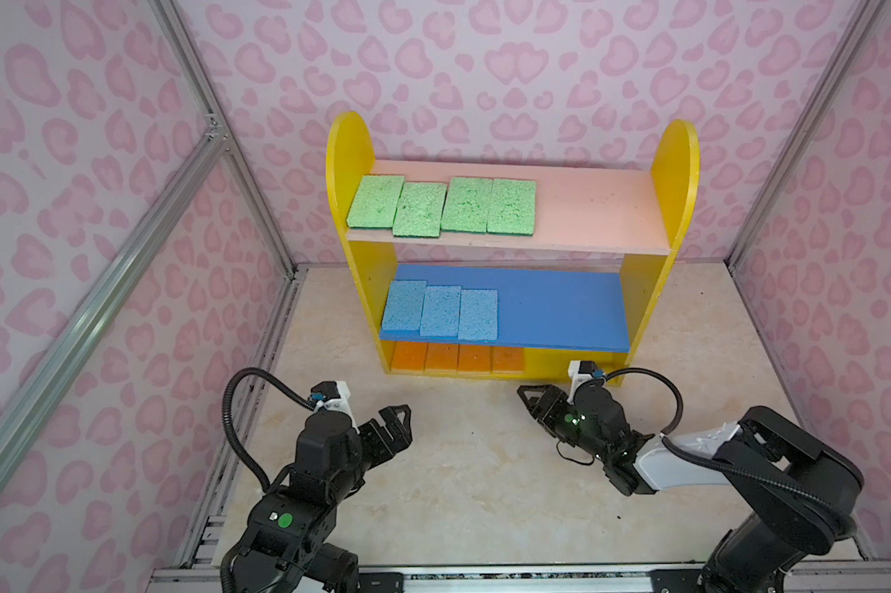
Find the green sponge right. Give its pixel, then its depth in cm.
(467, 201), 72.6 cm
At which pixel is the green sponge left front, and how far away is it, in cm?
(375, 205), 71.8 cm
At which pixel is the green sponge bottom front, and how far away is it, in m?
(418, 215), 0.708 m
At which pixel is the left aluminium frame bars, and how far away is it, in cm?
(219, 130), 92.5 cm
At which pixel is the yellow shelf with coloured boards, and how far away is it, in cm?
(410, 321), 91.9 cm
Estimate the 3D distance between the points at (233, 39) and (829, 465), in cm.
110.1
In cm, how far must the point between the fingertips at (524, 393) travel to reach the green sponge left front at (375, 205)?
44.1
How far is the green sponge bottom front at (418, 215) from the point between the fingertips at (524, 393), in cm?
39.9
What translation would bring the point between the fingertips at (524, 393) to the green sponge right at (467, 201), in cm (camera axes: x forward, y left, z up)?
-16.7, 10.3, 33.1
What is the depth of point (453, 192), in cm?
74.4
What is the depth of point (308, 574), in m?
0.639
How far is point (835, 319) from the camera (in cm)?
93.1
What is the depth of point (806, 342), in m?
1.007
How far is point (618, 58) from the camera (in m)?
0.880
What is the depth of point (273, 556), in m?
0.502
